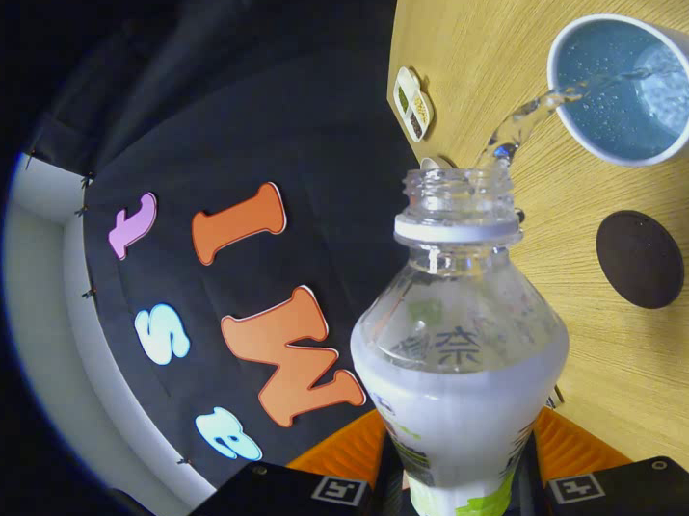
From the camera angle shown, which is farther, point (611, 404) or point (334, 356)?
point (334, 356)

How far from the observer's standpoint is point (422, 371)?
0.07 meters

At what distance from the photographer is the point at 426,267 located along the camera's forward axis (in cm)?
8.4

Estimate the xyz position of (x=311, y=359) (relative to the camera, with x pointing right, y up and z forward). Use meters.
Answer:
(-0.095, -0.278, 0.744)

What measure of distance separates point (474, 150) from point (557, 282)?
0.26 m

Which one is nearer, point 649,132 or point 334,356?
point 649,132

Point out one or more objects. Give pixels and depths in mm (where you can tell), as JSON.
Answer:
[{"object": "black cloth wall", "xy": [240, 141], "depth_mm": 850}, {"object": "thin clear stream", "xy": [529, 115]}, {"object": "clear plastic bottle", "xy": [460, 363]}, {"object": "pale wall strip", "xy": [41, 296]}, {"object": "white mug", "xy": [654, 90], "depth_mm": 108}, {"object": "small white-rimmed tag", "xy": [413, 102], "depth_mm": 533}]

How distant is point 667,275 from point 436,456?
27.6 centimetres

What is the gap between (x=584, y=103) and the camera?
0.459 feet

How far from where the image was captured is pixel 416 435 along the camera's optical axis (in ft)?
0.26

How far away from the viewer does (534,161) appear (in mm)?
303

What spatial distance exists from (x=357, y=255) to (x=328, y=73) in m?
0.65

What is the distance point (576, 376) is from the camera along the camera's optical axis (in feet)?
1.32

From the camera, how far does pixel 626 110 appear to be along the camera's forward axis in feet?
0.43

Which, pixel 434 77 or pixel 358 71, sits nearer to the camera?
pixel 434 77

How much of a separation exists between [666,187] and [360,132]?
74.7 centimetres

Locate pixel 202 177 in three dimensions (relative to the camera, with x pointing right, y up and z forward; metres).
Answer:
(-0.449, 0.266, 0.860)

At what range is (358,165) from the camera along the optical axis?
77.7cm
